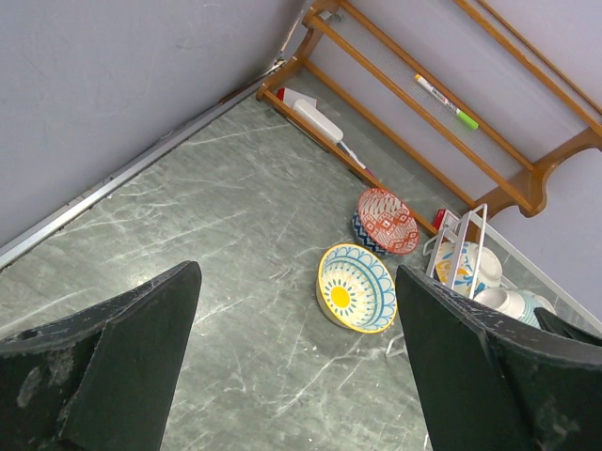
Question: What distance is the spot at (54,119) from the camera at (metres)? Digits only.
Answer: 0.315

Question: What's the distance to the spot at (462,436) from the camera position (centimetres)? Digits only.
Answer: 8.9

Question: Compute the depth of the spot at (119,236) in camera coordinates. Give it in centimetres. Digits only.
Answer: 41.5

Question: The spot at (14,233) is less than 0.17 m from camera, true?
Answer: No.

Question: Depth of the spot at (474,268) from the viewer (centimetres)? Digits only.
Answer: 55.3

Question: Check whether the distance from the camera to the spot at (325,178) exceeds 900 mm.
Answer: No.

